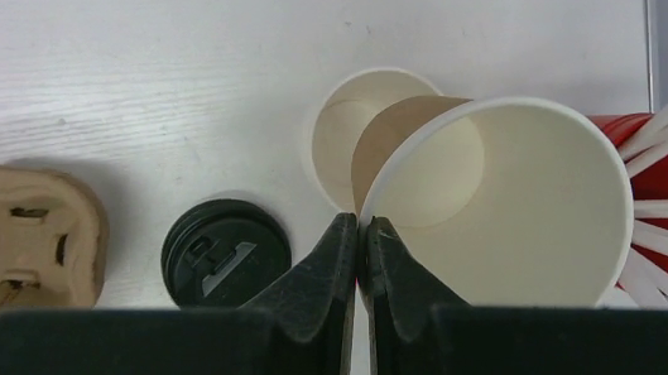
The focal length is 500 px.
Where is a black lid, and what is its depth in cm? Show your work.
Position in the image: (225, 249)
Edges: (162, 253), (289, 253)
Apparent span = 289 - 162 = 127 px
Physical span ≈ 8.8 cm
Distance from the camera = focal length × physical span / apparent span = 500 × 8.8 / 127 = 34.6 cm
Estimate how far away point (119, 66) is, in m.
0.34
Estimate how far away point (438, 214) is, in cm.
23.2
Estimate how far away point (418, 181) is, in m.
0.23
